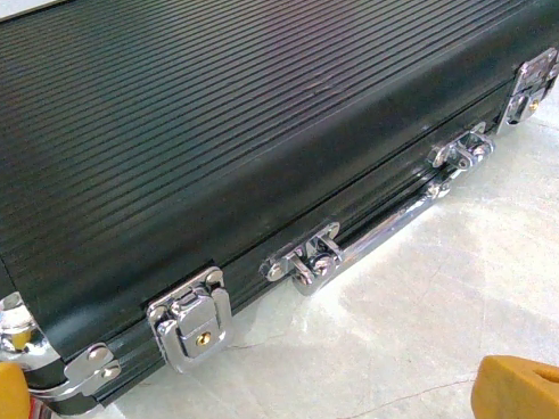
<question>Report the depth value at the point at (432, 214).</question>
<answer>about 22.6 centimeters</answer>
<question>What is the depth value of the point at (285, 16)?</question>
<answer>about 22.3 centimeters</answer>
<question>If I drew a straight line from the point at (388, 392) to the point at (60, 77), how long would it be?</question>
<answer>about 18.4 centimeters</answer>
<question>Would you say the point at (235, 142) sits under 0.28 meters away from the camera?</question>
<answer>yes</answer>
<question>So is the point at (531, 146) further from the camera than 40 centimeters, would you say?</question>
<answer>no</answer>
